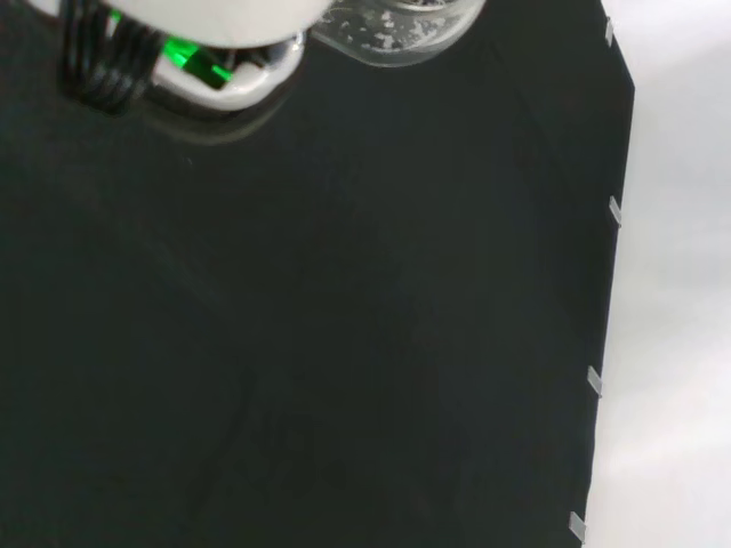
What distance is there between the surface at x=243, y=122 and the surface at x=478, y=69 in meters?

That's roughly 0.324 meters.

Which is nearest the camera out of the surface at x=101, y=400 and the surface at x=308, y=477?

the surface at x=101, y=400

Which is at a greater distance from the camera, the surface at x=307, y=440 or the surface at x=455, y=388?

My answer is the surface at x=455, y=388.

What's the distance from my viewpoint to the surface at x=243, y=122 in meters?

Close to 0.403 meters.

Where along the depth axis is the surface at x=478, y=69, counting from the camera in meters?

Maybe 0.655 meters.

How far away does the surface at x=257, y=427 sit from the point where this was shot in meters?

The surface at x=257, y=427 sits about 0.388 meters away.

